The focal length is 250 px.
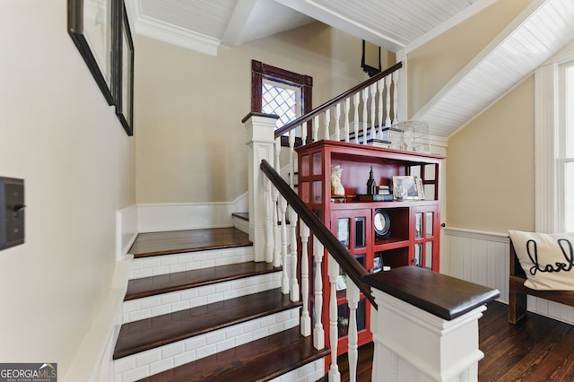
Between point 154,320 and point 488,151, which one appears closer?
point 154,320

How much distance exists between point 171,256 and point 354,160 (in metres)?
1.71

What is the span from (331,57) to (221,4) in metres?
1.97

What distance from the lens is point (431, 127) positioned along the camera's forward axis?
297 centimetres

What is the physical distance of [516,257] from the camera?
2.47 metres

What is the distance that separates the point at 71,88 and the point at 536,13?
3.20 m

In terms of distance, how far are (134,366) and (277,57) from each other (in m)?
3.45

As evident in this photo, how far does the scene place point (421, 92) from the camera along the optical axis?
2754mm

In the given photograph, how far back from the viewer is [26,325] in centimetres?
46

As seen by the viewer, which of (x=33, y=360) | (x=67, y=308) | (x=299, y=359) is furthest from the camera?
(x=299, y=359)

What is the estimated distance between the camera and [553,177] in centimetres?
246

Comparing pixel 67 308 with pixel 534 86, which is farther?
pixel 534 86

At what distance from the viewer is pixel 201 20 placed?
8.23ft

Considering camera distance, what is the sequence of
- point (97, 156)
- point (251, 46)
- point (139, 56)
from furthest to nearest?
point (251, 46) → point (139, 56) → point (97, 156)

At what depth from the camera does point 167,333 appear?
1.25 metres

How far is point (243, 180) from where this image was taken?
10.0 ft

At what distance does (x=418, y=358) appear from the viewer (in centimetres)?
57

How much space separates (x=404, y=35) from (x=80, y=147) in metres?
3.20

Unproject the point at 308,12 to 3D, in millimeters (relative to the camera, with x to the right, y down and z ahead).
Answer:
(196, -1668, 2297)

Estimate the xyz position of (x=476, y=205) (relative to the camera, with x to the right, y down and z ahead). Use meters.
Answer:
(2.30, 0.18, 2.99)

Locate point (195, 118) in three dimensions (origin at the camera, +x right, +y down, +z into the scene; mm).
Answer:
(-1025, -813, 2775)

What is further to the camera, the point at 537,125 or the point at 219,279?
the point at 537,125

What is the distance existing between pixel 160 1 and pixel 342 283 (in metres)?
2.96
